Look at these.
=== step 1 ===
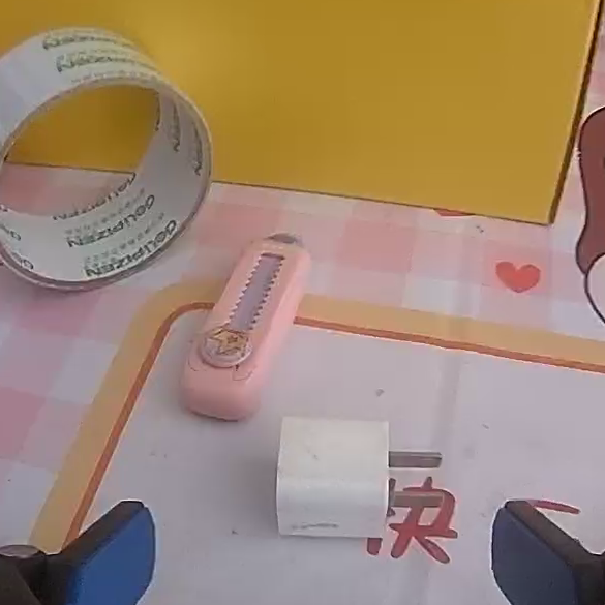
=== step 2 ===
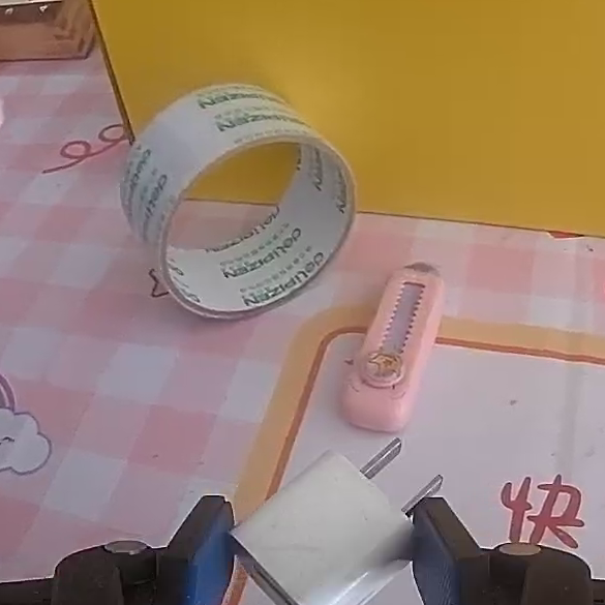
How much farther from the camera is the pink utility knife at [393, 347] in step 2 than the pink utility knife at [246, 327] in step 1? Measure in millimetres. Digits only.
39
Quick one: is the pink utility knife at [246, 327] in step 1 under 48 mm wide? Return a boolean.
True
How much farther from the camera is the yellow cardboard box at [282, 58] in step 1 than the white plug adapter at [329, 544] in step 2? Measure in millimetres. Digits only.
133
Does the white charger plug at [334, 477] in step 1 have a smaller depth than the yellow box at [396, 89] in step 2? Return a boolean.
True
